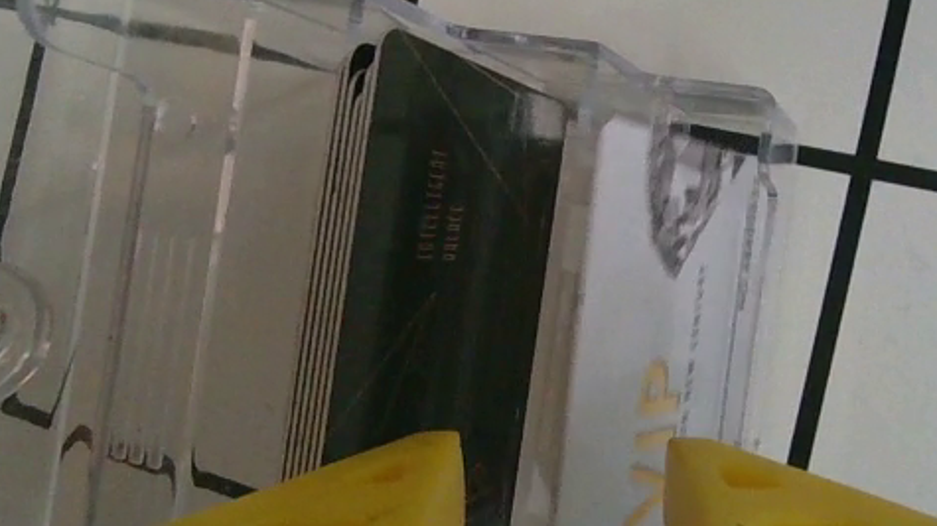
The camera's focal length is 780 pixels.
The pale card marked VIP located at (663, 306) sits toward which compass direction, west or east, if this photo was taken with the camera level and looking south?
west
Is the pale card marked VIP located at (663, 306) closer to the image's right edge than to its left edge?
yes
